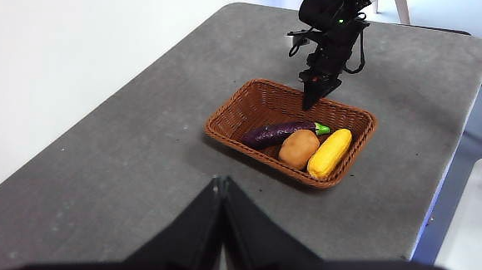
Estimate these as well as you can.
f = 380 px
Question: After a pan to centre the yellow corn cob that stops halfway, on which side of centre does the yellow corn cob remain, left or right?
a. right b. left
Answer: a.

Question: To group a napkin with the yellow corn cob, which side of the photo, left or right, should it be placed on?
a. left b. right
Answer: b.

